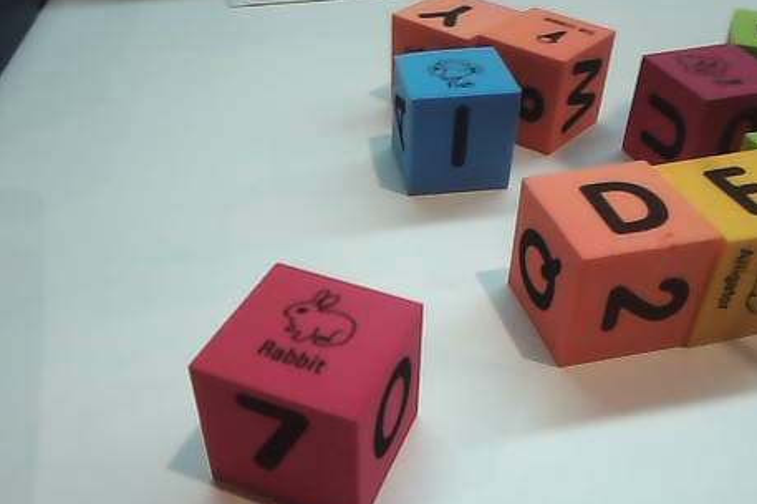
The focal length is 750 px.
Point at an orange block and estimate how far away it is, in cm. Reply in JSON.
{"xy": [613, 251], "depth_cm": 24.5}
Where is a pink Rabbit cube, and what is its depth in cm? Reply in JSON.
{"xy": [308, 375], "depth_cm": 20.3}
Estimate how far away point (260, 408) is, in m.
0.203
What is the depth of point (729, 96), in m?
0.331
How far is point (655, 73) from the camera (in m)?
0.358
